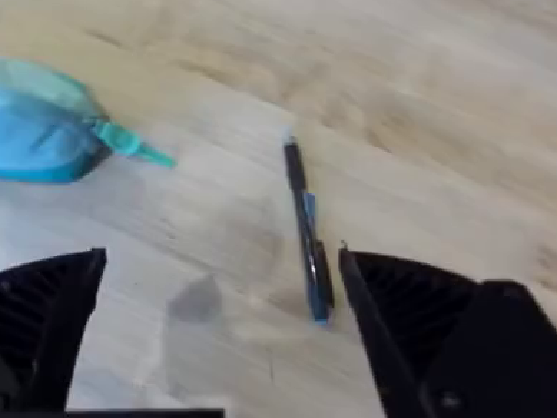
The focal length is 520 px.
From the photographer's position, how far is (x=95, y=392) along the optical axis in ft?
1.198

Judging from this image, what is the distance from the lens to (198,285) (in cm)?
37.8

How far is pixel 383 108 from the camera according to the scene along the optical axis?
404 millimetres

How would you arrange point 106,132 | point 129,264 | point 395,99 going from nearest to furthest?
point 106,132
point 129,264
point 395,99

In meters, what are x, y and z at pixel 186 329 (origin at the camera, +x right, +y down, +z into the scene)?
(-0.067, 0.088, 0.373)

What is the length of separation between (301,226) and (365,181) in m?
0.059

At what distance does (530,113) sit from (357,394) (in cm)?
24.0

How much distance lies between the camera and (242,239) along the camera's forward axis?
0.384m

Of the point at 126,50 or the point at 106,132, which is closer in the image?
the point at 106,132

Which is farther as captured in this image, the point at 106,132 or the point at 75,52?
the point at 75,52

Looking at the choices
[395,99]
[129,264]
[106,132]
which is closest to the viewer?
[106,132]

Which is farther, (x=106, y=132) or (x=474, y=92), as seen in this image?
(x=474, y=92)

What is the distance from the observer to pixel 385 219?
39.1 centimetres

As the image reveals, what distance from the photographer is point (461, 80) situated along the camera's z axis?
0.410 m

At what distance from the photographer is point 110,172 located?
387mm

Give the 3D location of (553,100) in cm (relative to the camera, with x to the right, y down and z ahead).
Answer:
(19.9, -7.9, 41.0)

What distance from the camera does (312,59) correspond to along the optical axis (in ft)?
1.338

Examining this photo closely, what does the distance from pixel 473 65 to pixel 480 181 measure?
8.9 centimetres

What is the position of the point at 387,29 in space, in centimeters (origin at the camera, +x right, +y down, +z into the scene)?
(8.2, -13.7, 41.4)

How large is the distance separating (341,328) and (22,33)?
1.107 feet

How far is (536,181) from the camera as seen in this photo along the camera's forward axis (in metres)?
0.400

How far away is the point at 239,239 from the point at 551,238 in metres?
0.220

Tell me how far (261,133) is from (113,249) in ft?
0.462
